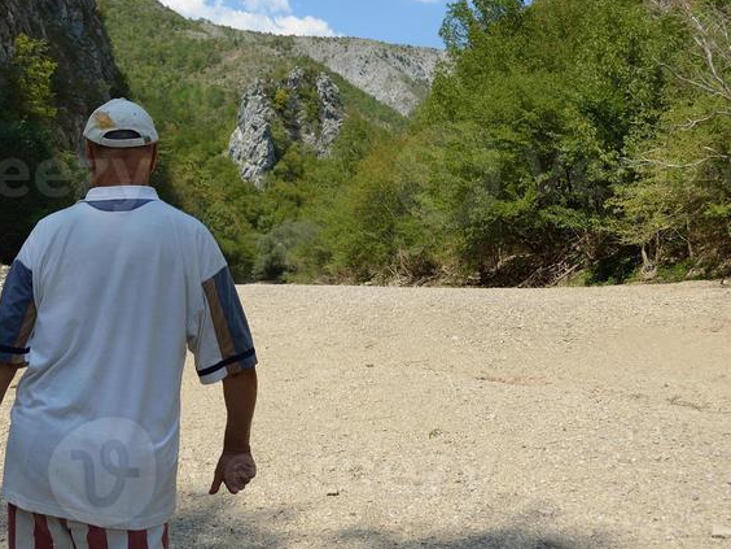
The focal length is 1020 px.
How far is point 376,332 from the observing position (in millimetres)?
9319

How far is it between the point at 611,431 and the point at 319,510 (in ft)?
7.05

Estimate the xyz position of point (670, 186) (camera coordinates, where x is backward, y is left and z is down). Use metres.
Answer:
(-15.04, -4.13, -1.26)

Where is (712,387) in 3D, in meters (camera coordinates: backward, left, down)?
(-7.92, -2.42, 0.79)

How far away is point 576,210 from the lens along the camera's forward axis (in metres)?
20.2

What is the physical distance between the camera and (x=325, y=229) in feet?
128

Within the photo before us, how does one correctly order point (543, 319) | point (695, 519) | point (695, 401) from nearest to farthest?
1. point (695, 519)
2. point (695, 401)
3. point (543, 319)

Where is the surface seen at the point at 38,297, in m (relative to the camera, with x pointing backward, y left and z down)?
(-2.51, 0.83, 0.06)

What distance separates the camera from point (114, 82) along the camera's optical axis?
46.5m

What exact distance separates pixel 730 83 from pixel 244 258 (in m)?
43.8

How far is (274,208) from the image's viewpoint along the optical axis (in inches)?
2814

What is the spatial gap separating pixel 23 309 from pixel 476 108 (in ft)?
66.4

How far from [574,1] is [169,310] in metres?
28.7

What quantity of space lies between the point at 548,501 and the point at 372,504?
828 millimetres

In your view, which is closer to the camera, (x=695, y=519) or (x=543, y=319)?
(x=695, y=519)

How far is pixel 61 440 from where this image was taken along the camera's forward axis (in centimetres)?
243

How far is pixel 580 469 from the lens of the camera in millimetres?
5648

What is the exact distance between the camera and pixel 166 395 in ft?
8.40

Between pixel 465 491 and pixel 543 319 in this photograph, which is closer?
pixel 465 491

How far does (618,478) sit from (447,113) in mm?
23558

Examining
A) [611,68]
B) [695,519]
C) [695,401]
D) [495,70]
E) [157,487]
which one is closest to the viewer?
[157,487]

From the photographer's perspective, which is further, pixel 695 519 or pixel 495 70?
pixel 495 70

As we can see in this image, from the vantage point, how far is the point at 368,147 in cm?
4672
